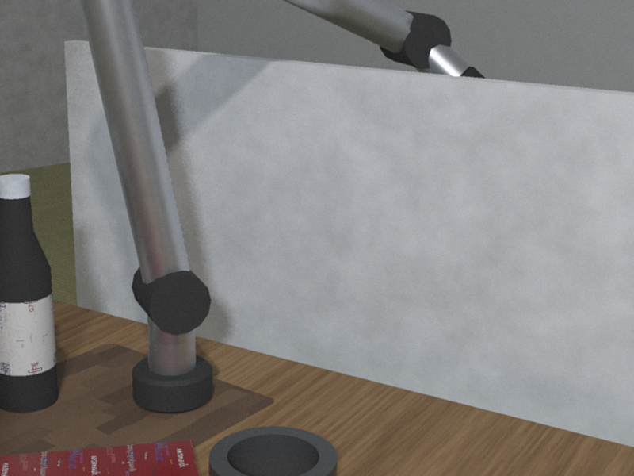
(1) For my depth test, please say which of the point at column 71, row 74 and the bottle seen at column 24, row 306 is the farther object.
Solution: point at column 71, row 74
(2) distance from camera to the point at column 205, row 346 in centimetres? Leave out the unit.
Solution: 120.0
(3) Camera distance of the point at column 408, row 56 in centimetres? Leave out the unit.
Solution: 119.4
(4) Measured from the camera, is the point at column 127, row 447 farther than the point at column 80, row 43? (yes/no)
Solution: no
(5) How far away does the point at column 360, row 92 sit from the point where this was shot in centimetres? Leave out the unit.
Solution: 110.9
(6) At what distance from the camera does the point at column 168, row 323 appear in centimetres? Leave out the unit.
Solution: 100.7
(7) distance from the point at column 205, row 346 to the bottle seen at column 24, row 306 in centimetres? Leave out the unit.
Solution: 25.9
